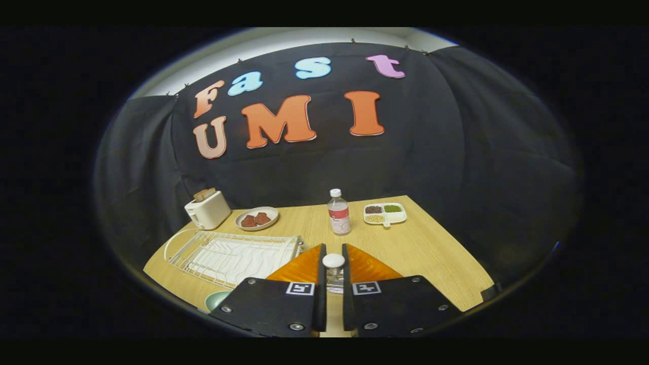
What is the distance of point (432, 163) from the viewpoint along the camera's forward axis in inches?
28.27

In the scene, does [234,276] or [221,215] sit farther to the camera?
[221,215]

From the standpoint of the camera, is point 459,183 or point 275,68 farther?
point 459,183

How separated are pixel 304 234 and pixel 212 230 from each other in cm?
44.2

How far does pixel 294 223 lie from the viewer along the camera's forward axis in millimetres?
646

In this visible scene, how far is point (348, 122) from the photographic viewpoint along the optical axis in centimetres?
68.2

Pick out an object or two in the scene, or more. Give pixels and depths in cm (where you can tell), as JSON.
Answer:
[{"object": "white cap", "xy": [333, 261], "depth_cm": 10.7}, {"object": "white toaster", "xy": [208, 210], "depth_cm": 58.8}, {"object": "clear water bottle", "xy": [338, 212]}, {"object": "wooden table", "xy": [431, 248], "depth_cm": 40.5}, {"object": "pale green round dish", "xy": [217, 300]}, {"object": "white wire dish rack", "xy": [230, 255]}]

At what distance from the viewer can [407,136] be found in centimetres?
68.8

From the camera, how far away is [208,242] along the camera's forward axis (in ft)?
1.648

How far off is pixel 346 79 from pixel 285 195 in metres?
0.720

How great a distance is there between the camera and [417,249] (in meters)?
0.416

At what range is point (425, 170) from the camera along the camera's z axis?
733 millimetres

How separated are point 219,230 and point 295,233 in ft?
1.198

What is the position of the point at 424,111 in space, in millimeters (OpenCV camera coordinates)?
(464, -433, 630)

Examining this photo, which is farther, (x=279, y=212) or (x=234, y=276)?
(x=279, y=212)

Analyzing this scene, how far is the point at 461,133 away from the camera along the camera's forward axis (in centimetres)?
63.8

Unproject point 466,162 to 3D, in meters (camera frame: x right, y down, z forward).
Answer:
(0.761, -0.166, 0.678)

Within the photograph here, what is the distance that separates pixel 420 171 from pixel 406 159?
0.338 feet
